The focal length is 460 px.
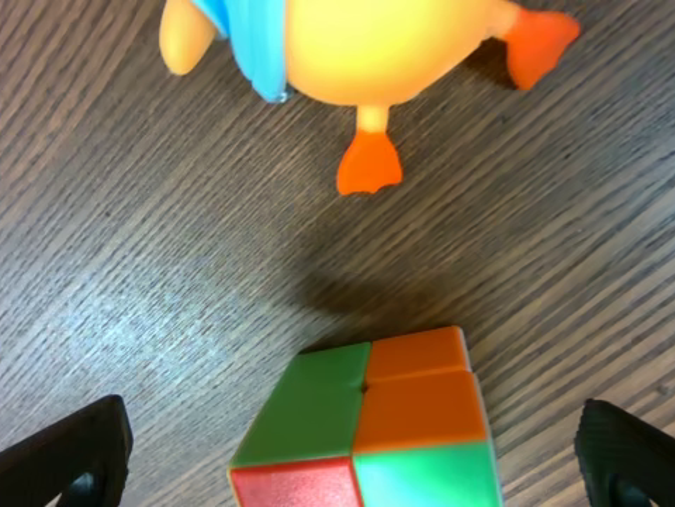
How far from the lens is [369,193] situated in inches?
4.71

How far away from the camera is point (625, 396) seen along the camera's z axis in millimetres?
120

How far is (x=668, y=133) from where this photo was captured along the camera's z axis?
10.3 cm

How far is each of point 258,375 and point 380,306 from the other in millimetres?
44

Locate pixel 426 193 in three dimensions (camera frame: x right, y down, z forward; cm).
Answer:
(2.3, -1.5, 11.7)

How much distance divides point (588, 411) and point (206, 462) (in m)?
0.117

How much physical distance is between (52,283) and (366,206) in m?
0.101

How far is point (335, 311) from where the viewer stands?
0.425 feet

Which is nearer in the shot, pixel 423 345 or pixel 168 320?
pixel 423 345

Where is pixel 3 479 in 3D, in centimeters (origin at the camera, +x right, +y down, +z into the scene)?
(-4.6, 3.1, 6.4)

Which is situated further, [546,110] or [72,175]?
[72,175]

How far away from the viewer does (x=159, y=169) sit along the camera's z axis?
0.129 metres

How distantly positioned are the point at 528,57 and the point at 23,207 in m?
0.145

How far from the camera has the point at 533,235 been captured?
0.376ft

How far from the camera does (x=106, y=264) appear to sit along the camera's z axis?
140mm

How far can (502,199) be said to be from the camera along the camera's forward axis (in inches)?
4.48

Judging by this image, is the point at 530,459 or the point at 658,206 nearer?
the point at 658,206
